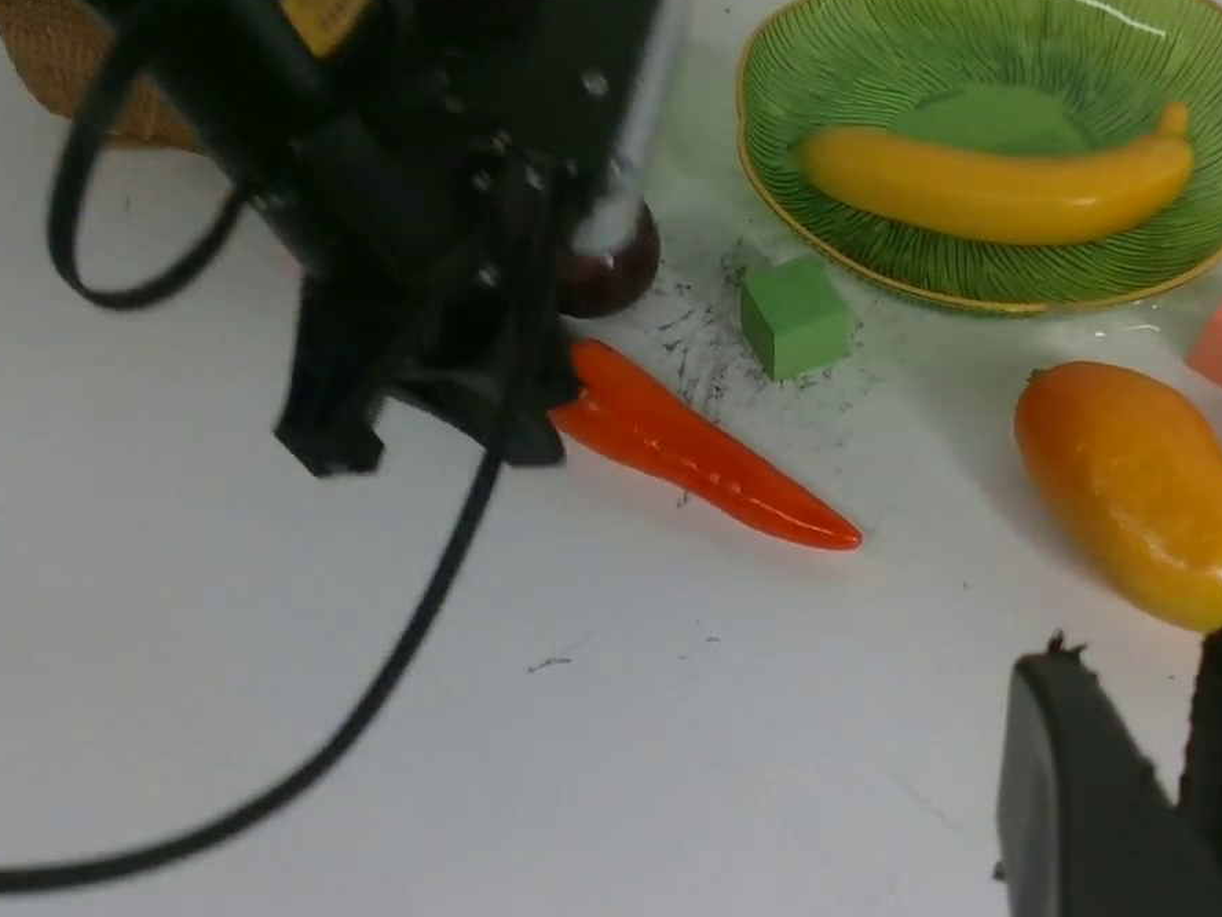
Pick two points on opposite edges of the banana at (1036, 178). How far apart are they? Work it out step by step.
Physical size ~ 16.0 cm
Opposite edges: (826, 194), (1191, 168)
Size in pixels = sqrt((1191 - 826)**2 + (194 - 168)**2) = 366 px
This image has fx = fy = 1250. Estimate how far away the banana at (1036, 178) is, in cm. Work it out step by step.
Distance = focal length * physical size / size in pixels = 1250 * 16.0 / 366 = 54.6 cm
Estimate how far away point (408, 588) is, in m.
0.502
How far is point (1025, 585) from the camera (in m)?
0.488
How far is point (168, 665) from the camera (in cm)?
48.9
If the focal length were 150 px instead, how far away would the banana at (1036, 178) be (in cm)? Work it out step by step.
Distance = focal length * physical size / size in pixels = 150 * 16.0 / 366 = 6.6 cm
